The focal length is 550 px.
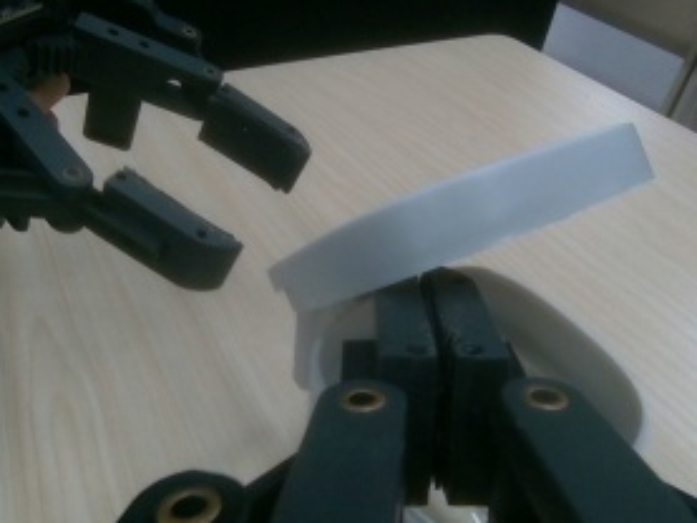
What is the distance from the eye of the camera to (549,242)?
0.344 m

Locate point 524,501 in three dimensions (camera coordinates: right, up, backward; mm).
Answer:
(21, -28, -63)

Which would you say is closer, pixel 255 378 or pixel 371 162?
pixel 255 378

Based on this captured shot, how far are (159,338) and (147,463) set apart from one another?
66 mm

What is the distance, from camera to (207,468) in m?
0.220

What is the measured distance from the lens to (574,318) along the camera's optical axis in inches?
11.64

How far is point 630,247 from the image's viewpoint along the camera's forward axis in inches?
13.68

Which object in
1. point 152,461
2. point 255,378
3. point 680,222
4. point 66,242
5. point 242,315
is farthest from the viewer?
point 680,222

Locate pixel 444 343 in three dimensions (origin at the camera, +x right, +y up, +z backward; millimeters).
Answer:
(14, -12, -81)

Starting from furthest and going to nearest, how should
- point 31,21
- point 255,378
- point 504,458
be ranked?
point 255,378 → point 31,21 → point 504,458

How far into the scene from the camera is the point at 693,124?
1.595 m

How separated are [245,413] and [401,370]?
17.8 centimetres

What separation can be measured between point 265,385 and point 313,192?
15.7cm

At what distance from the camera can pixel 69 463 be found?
218 mm

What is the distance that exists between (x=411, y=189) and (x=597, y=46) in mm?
2048

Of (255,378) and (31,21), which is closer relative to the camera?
(31,21)

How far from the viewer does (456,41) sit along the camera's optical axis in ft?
1.952

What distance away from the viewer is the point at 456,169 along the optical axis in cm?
40.0

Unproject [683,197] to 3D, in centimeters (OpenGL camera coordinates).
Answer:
(25.0, 4.8, -39.8)

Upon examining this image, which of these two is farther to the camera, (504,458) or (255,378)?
(255,378)

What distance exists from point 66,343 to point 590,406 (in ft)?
0.843

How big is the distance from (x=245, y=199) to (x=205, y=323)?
0.107 metres

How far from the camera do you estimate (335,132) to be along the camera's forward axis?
16.86 inches
